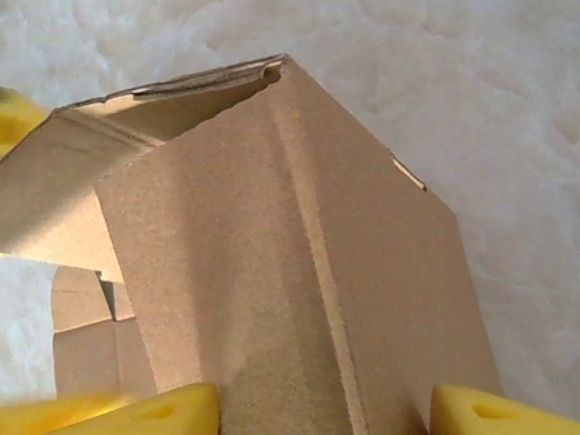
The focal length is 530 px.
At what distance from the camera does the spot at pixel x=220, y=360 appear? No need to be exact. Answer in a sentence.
I'd estimate 4 inches.
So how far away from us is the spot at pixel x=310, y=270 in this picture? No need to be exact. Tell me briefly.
3 inches.
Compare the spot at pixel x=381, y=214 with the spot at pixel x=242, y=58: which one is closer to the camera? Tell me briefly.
The spot at pixel x=381, y=214, by the look of it.
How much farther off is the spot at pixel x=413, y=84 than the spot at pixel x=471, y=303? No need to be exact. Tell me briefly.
2 inches, approximately.
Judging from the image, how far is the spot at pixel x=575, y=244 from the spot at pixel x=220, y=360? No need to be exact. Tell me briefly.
Close to 6 inches.
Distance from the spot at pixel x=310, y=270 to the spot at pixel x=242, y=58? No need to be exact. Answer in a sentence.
I get 9 inches.
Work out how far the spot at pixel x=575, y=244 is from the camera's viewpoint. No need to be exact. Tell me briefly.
8 inches.
